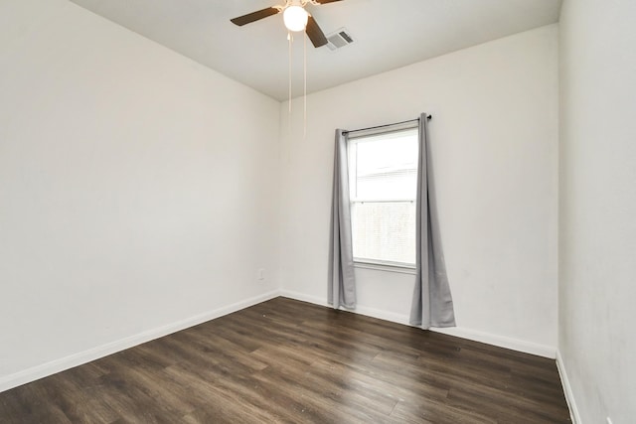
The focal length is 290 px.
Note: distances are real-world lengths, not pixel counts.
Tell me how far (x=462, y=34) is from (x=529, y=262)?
206 centimetres

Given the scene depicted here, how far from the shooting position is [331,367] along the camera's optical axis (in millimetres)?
2221

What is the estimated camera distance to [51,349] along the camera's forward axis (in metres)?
2.13

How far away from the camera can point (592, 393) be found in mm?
1330

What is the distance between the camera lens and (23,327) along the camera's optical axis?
201 cm

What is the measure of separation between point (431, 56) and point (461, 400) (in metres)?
2.98

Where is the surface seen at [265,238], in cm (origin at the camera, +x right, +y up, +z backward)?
(-70, -36, -392)

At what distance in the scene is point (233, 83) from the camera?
137 inches

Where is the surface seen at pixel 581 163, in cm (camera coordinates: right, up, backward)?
(144, 27, -159)

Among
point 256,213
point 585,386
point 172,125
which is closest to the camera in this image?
point 585,386

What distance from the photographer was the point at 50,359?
2.12 meters

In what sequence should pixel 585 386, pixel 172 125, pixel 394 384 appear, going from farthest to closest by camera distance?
pixel 172 125, pixel 394 384, pixel 585 386

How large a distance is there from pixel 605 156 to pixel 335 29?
6.94ft

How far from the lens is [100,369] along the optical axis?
2.18 m

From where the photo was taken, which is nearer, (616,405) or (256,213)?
(616,405)

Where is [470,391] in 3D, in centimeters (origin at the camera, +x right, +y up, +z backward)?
(101, -119, -193)

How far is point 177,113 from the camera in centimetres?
292

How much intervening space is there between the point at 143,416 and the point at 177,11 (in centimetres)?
284

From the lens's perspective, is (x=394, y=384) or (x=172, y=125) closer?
(x=394, y=384)

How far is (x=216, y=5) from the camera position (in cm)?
222

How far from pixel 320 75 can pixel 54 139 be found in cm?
254

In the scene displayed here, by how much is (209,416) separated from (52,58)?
8.83 ft

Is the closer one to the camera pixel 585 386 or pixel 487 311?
pixel 585 386
